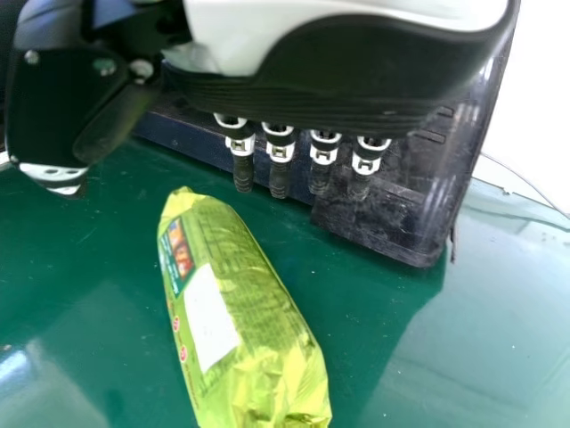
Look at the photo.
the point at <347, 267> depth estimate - 21 centimeters
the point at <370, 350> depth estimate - 16 centimeters
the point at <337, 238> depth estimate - 24 centimeters
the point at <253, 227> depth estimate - 23 centimeters
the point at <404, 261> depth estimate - 21 centimeters
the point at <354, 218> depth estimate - 21 centimeters
